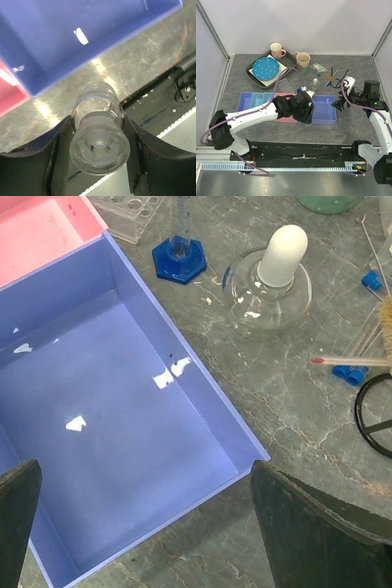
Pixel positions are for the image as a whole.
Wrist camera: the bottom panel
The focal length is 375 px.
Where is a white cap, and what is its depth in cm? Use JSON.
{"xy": [272, 275], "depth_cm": 29.0}
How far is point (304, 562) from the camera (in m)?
0.102
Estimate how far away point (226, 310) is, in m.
0.367
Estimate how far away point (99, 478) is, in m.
0.322
